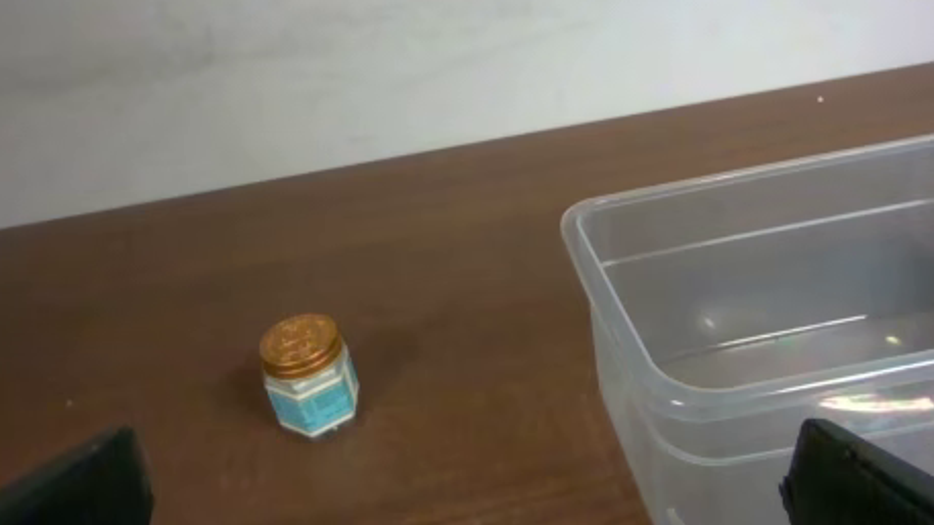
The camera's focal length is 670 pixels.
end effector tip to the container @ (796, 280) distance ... 289 mm.
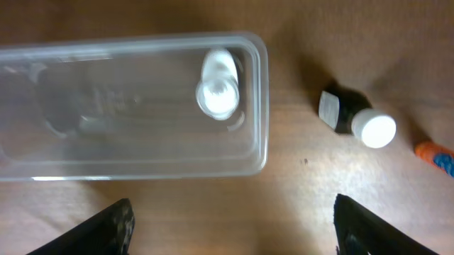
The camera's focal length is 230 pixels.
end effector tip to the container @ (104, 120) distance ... 290 mm.
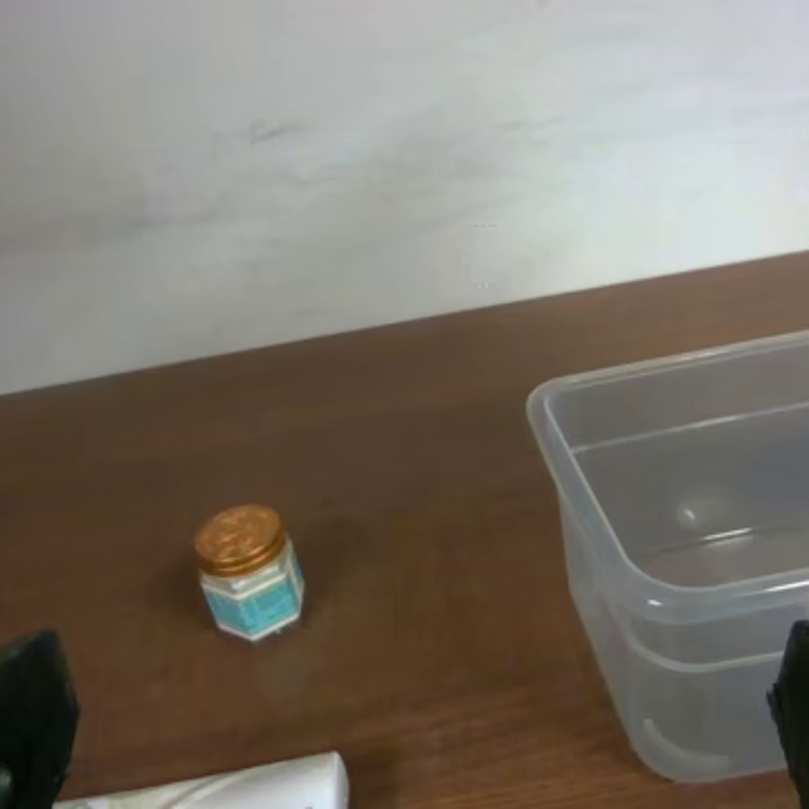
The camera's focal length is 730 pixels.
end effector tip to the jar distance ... 237 mm.
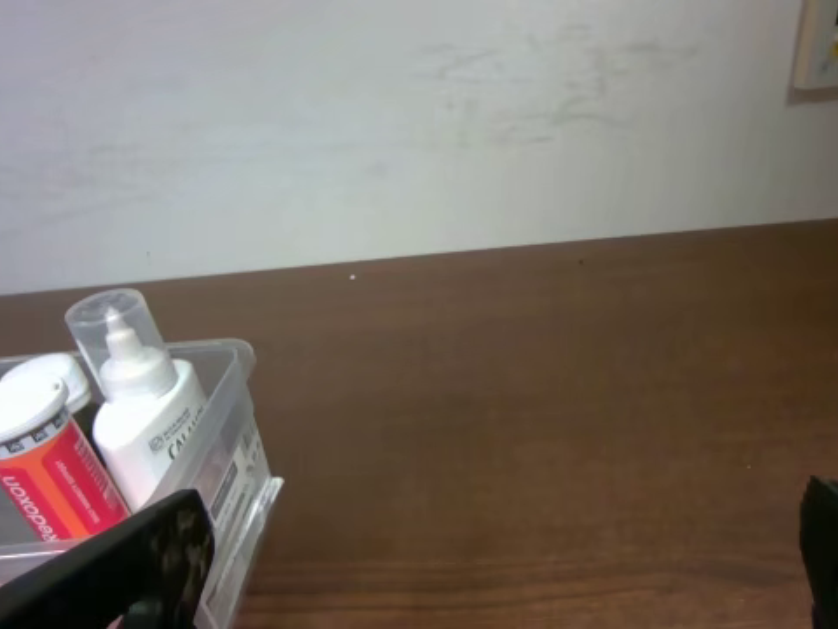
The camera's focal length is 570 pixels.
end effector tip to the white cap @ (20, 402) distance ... 193 mm.
